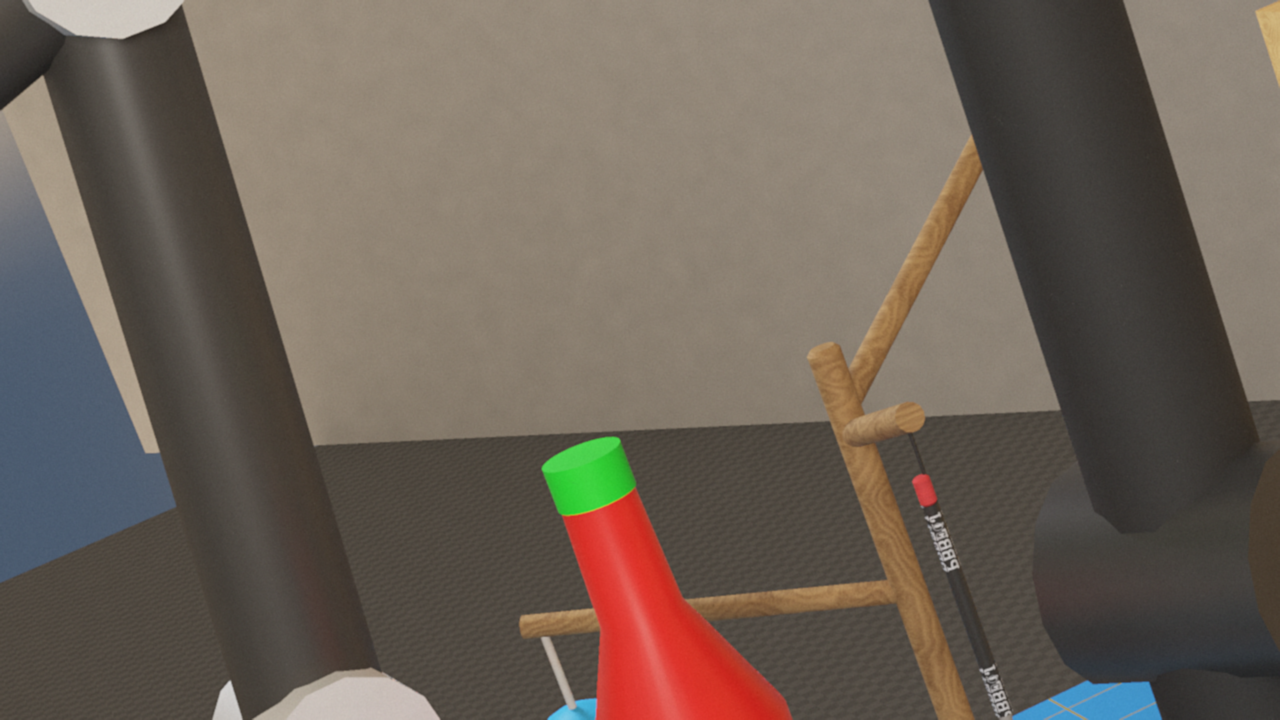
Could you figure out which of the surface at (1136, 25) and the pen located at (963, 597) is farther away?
surface at (1136, 25)
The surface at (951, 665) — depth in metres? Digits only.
1.39
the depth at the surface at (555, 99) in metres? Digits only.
4.97
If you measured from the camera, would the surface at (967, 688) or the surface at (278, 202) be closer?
surface at (967, 688)
